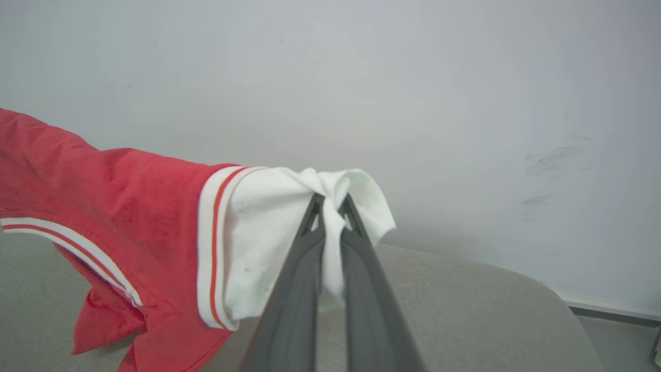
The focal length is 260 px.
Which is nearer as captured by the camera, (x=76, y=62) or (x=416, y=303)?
(x=416, y=303)

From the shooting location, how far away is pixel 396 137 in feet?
1.523

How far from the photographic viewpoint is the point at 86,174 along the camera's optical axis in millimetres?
156

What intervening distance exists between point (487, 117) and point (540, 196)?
209 millimetres

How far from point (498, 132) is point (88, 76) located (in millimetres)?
834

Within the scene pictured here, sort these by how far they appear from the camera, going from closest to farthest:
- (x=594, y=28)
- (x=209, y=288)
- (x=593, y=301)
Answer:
(x=209, y=288)
(x=594, y=28)
(x=593, y=301)

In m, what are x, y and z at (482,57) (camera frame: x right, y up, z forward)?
(0.224, 0.184, 0.360)

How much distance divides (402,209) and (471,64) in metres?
0.311

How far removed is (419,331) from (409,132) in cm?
31.4

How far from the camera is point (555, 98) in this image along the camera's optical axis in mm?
368

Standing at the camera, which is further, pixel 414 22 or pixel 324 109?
pixel 324 109

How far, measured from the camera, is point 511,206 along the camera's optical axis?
19.67 inches

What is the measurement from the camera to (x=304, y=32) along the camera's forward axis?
0.389 meters

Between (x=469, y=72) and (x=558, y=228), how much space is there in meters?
0.397

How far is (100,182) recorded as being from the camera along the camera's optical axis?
0.505 feet

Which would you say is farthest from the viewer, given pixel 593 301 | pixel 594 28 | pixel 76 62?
pixel 593 301

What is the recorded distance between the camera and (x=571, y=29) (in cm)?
31.6

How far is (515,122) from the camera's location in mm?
403

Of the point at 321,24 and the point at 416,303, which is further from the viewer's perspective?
the point at 321,24

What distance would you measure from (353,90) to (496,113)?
235mm

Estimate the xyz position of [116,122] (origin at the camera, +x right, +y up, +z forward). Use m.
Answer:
(-0.513, 0.146, 0.590)

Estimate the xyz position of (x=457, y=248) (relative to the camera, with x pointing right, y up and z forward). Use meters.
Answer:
(0.312, -0.160, 0.606)

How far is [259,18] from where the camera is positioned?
391 millimetres
